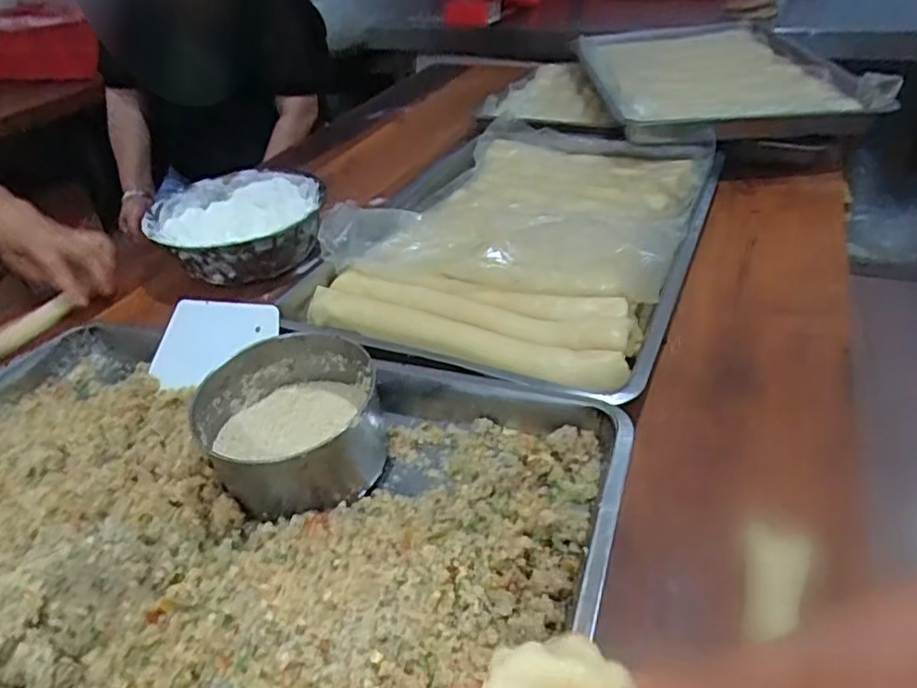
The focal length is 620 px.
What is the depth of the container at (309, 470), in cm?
49.2
